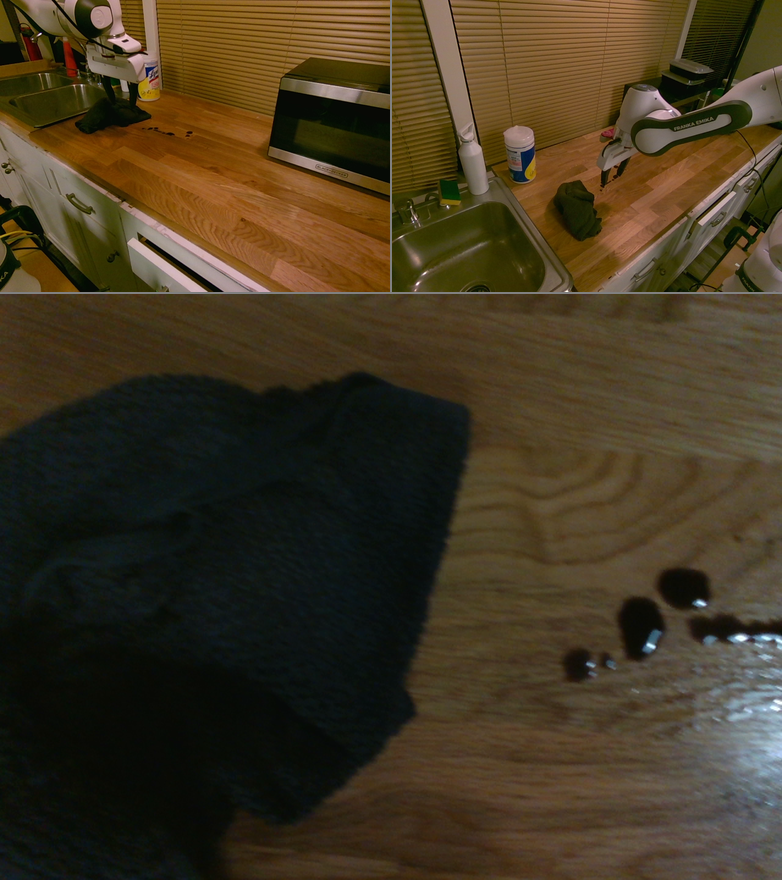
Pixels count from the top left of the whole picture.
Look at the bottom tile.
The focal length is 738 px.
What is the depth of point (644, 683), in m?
0.255
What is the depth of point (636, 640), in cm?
25.7
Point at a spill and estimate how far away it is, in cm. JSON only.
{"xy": [642, 625], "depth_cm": 25.8}
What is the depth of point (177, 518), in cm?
23.1
